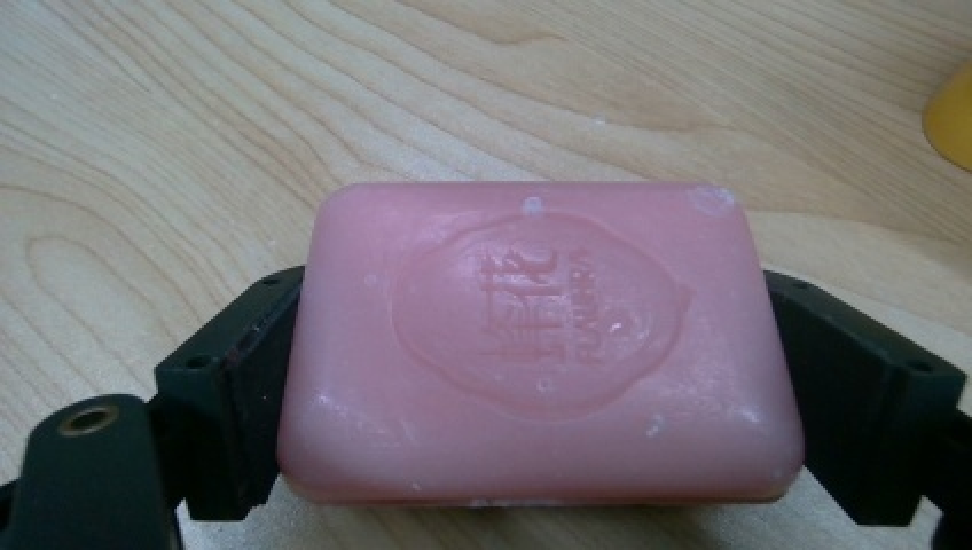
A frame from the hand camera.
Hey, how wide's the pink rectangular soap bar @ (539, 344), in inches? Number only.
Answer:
1.9
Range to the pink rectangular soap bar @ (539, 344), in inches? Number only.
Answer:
2.8
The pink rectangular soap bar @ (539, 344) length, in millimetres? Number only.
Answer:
72
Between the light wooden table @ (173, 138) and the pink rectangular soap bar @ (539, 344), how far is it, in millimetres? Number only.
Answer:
113
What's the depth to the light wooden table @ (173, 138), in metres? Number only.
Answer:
0.126
